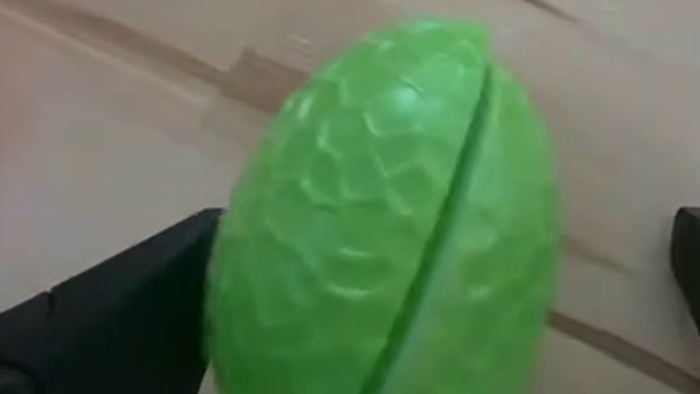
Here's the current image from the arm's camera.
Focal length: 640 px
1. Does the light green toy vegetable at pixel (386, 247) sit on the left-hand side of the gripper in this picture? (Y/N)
Y.
